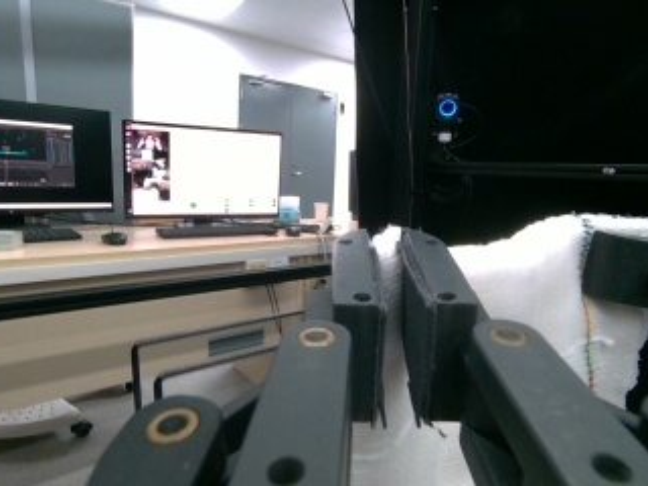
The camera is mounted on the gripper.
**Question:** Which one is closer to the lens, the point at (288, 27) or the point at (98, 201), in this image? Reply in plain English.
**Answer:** Closer: the point at (98, 201)

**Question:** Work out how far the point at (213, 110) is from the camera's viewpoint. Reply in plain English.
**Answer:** The point at (213, 110) sits about 4.29 metres away.

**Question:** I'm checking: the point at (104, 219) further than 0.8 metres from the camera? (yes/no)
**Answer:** yes

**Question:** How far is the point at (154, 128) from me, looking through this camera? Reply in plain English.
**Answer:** Somewhere near 1.60 metres.

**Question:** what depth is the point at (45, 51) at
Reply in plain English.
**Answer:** Maybe 1.60 metres.

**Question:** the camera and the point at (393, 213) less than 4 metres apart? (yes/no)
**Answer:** yes

